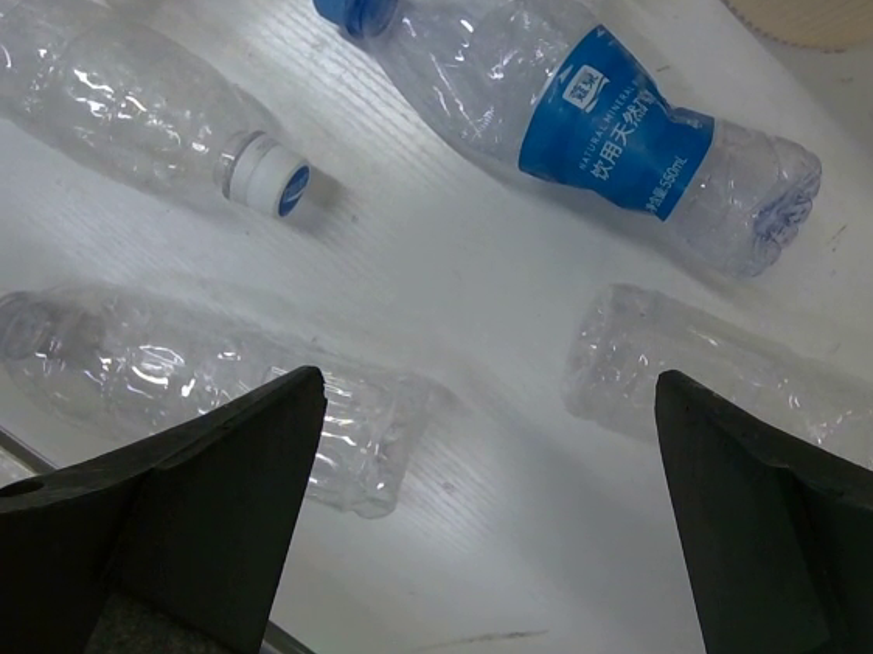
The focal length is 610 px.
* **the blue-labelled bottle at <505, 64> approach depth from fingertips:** 5.5 inches.
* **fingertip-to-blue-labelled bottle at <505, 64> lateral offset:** 0.1 inches right.
